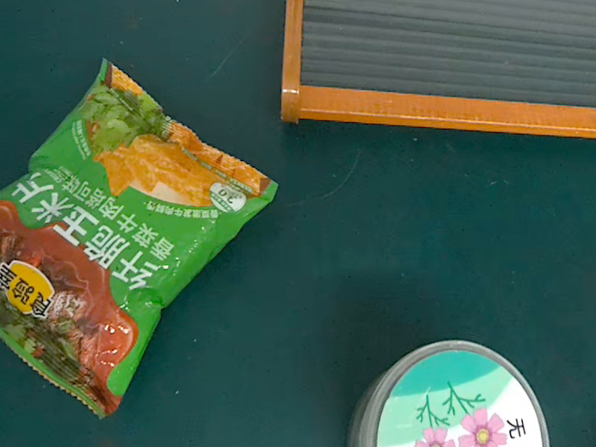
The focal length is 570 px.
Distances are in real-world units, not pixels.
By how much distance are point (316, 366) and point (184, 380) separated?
71 mm

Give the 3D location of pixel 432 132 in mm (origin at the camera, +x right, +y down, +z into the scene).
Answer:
(96, -60, 385)

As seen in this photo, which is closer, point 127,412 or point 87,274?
point 87,274

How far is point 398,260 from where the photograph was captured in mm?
357

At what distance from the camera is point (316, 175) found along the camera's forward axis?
37.3 cm

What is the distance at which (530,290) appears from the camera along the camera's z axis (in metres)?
0.351

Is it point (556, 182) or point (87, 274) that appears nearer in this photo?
point (87, 274)

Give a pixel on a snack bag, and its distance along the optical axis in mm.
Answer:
(103,242), 315 mm

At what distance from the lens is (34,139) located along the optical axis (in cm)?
38.0

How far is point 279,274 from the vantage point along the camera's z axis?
1.166ft

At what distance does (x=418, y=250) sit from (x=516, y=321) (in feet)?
0.245

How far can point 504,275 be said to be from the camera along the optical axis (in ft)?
1.160

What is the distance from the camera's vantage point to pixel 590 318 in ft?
1.135

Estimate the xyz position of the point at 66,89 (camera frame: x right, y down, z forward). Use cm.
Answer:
(-14.0, -8.1, 39.0)

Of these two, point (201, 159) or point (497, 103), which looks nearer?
point (201, 159)

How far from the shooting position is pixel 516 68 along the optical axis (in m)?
0.396

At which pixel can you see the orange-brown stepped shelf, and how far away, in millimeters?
[574, 120], 363 millimeters

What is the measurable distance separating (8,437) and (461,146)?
0.300m

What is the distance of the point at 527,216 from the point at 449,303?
0.081 meters
